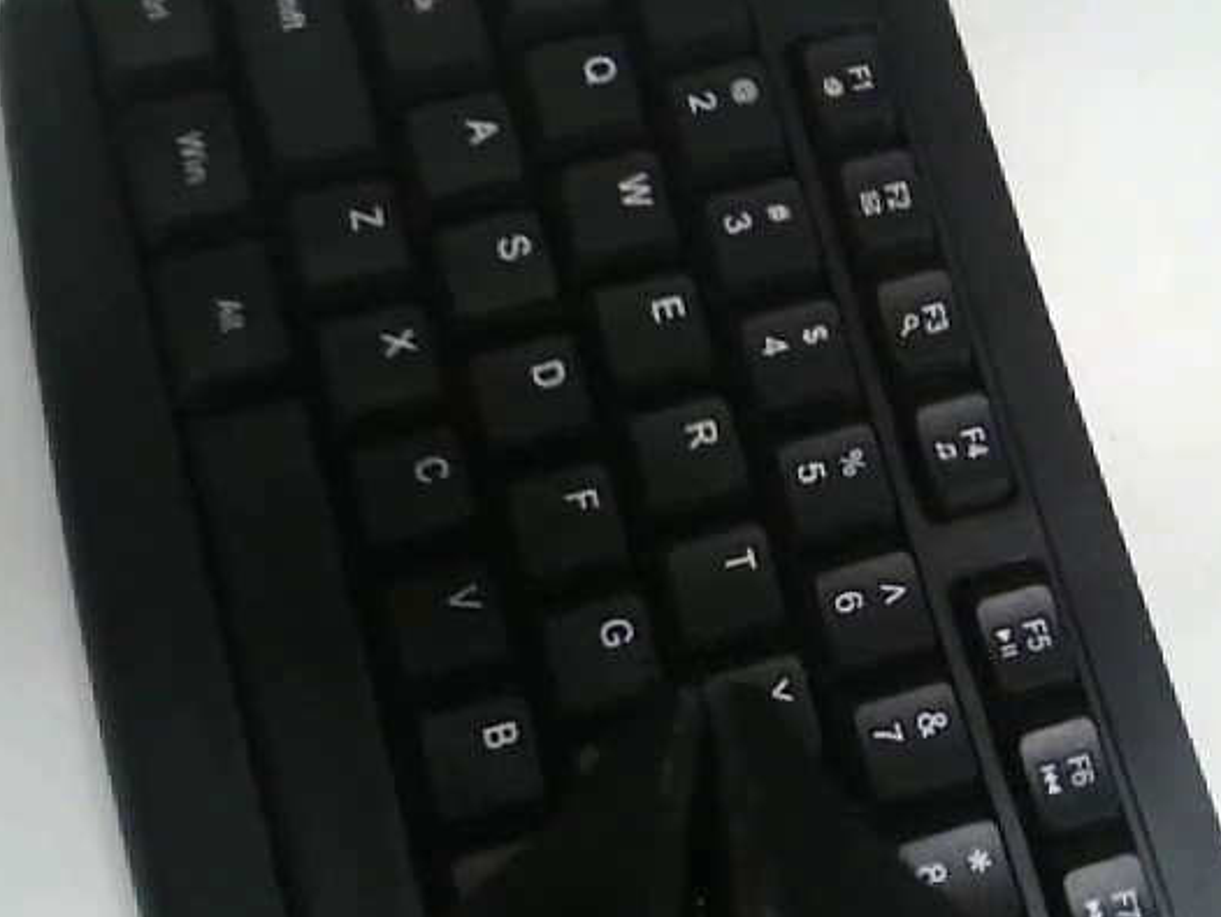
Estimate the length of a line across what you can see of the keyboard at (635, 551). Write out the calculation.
True size ≈ 14.8 cm
Opposite edges: (70, 551), (1124, 551)
Apparent size = 1124 - 70 = 1054 px
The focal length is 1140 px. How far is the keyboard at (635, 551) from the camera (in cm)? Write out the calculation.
Depth = focal length * true size / apparent size = 1140 * 14.8 / 1054 = 16.0 cm
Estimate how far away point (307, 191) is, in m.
0.163
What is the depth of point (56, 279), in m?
0.163
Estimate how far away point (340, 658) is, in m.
0.154
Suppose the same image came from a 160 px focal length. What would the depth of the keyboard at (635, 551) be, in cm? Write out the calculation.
Depth = focal length * true size / apparent size = 160 * 14.8 / 1054 = 2.2 cm
